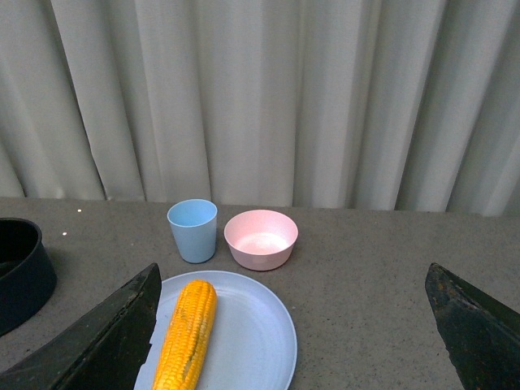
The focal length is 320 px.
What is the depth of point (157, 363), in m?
0.365
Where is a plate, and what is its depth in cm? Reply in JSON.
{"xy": [252, 353], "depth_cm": 38.3}
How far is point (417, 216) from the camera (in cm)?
65.1
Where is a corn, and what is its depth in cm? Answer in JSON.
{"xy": [183, 353], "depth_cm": 33.6}
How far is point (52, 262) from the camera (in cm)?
53.5
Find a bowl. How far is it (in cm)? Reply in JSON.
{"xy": [261, 236], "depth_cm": 58.2}
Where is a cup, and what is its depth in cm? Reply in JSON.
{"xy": [192, 218], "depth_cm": 54.9}
